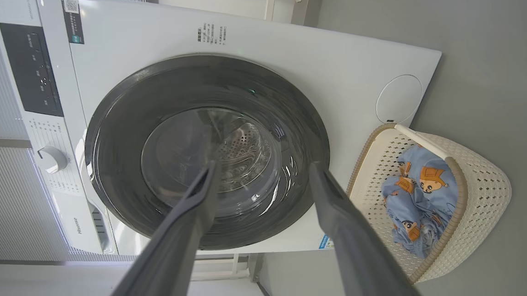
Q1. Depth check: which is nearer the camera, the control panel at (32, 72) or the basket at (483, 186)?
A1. The basket.

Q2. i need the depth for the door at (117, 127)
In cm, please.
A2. 37.8 cm.

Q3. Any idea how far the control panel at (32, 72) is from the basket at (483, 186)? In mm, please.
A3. 758 mm.

